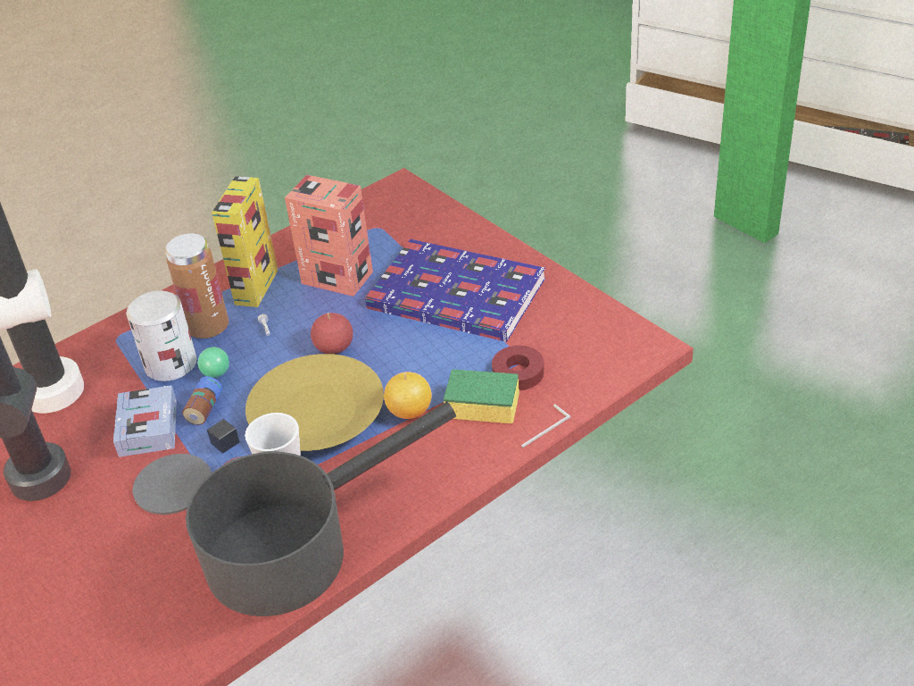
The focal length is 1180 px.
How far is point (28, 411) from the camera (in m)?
1.42
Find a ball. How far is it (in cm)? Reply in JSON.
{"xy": [213, 362], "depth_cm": 162.3}
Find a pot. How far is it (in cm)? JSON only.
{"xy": [280, 521], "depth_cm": 144.1}
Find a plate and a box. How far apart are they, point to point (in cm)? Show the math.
Plate: at (319, 397), depth ≈ 160.1 cm
Box: at (329, 234), depth ≈ 170.4 cm
Difference across the image ≈ 23.1 cm
Depth difference = 170.4 − 160.1 = 10.3 cm
Total distance = √(difference across the image² + depth difference²) = √(23.1² + 10.3²) = 25.3 cm
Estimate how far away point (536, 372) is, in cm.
158.8
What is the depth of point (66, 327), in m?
2.82
